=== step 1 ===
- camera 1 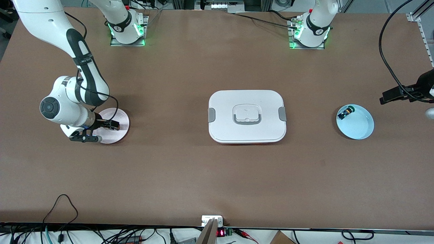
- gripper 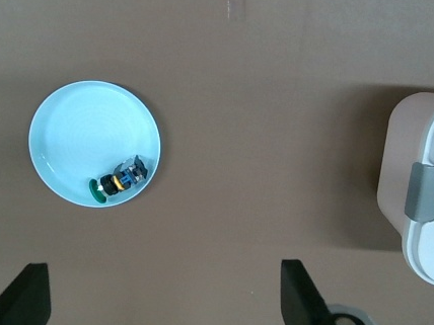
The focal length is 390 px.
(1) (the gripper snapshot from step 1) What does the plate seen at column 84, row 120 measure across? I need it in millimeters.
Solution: 189
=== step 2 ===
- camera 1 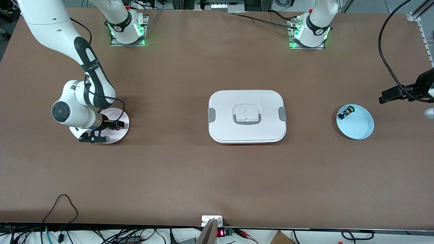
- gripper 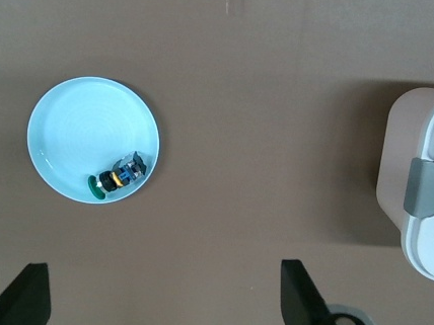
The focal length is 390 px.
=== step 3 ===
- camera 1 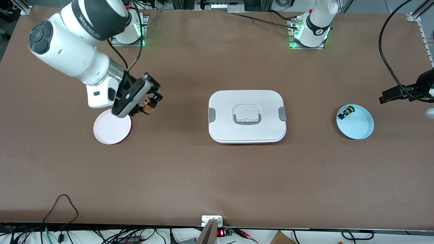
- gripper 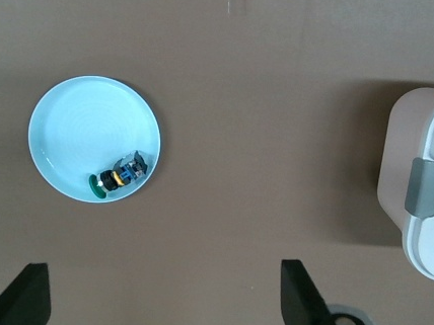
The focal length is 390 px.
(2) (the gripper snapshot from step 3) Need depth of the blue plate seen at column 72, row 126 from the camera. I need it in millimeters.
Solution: 569
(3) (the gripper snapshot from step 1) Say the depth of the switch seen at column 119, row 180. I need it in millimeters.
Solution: 553
